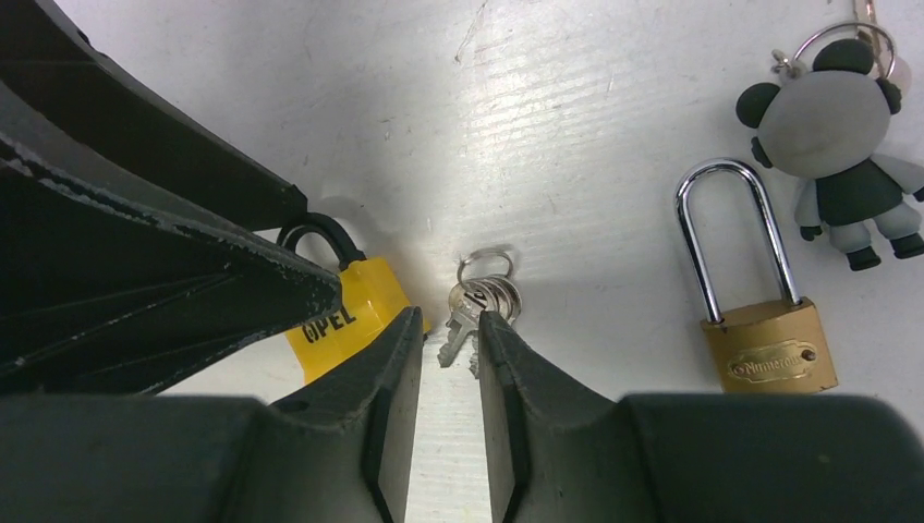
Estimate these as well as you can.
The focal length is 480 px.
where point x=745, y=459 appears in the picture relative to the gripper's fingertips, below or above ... below
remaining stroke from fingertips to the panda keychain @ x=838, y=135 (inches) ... 0.6
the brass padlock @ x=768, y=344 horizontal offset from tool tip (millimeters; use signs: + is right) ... +93
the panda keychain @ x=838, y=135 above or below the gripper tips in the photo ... above
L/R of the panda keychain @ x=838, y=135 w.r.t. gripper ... right
